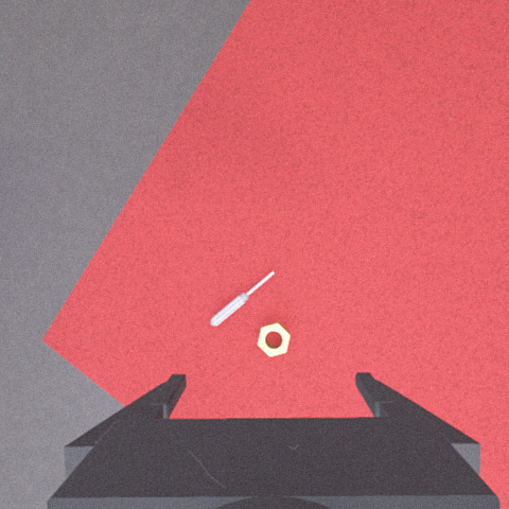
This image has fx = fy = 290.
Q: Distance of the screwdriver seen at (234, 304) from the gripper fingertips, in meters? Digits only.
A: 0.24
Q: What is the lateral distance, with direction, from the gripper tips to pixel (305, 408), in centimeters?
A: 5 right
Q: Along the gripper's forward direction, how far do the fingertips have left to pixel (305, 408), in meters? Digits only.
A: 0.21
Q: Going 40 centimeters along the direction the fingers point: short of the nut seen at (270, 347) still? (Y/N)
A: N.
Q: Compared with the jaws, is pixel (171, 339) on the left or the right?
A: left
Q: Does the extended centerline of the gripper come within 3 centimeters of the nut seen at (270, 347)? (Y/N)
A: N.
